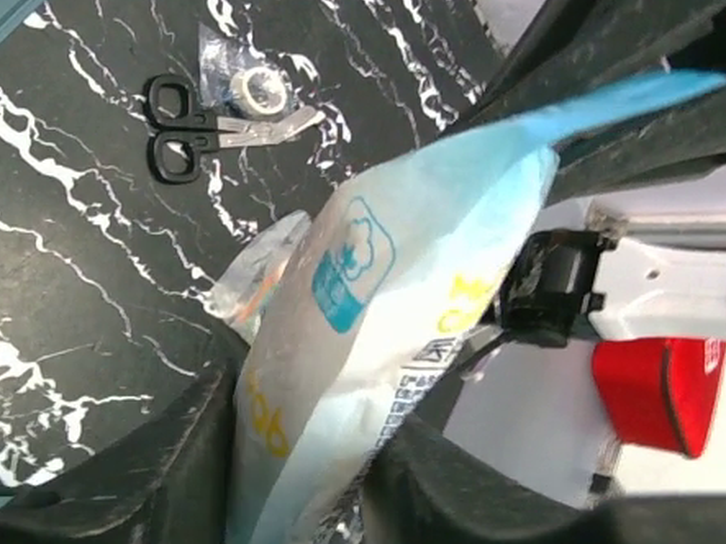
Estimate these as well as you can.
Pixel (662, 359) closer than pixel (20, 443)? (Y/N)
N
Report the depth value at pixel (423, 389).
9.8 centimeters
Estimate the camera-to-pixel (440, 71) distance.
58.0 centimeters
